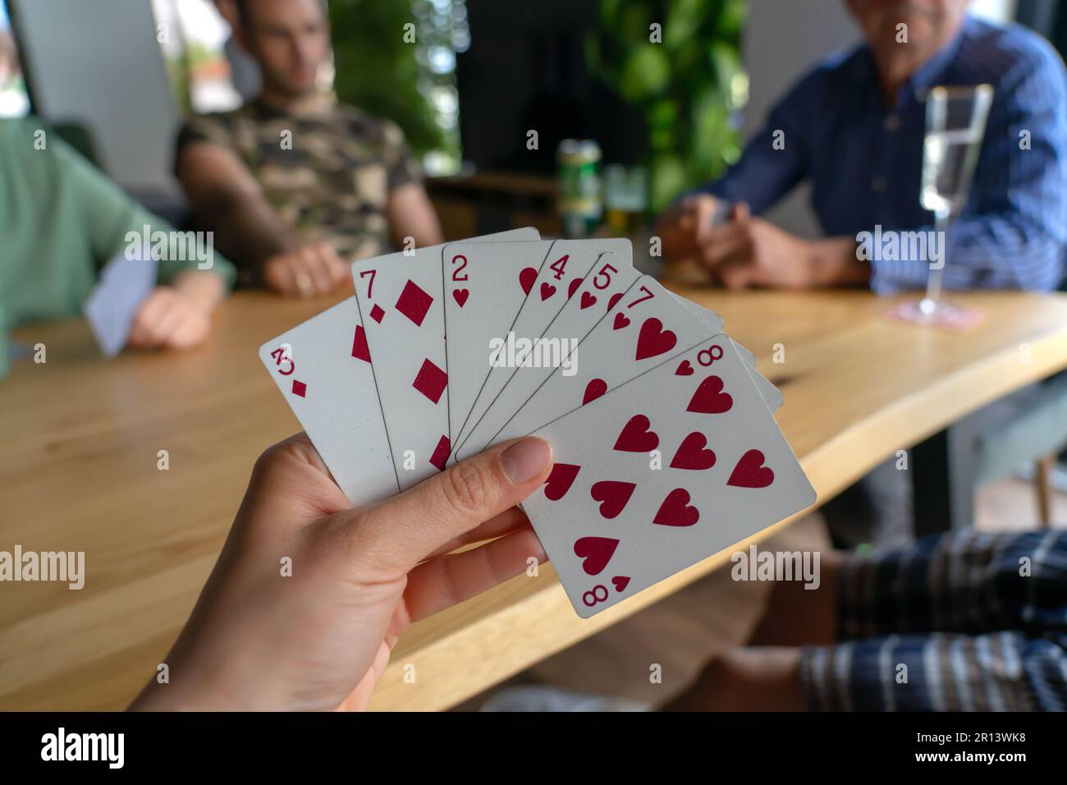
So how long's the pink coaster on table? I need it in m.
about 0.094 m
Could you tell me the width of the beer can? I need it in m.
about 0.064 m
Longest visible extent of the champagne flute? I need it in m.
about 0.221 m
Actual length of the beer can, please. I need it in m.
about 0.154 m
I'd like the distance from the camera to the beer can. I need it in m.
about 1.686 m
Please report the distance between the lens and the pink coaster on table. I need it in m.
about 1.048 m
